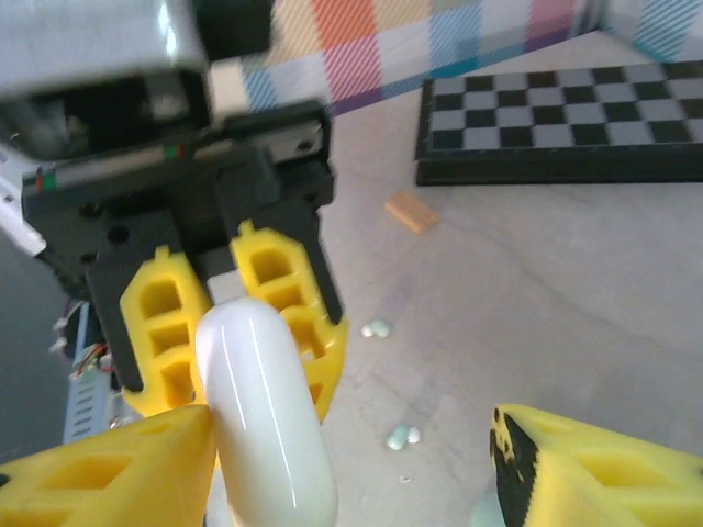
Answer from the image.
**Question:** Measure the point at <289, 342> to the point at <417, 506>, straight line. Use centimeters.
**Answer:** 29.4cm

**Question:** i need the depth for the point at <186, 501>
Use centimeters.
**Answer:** 7.8cm

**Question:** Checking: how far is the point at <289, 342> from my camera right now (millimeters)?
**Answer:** 96mm

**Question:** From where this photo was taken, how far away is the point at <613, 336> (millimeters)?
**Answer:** 382mm

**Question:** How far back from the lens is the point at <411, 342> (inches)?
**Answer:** 16.3in

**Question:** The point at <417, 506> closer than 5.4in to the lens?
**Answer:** no

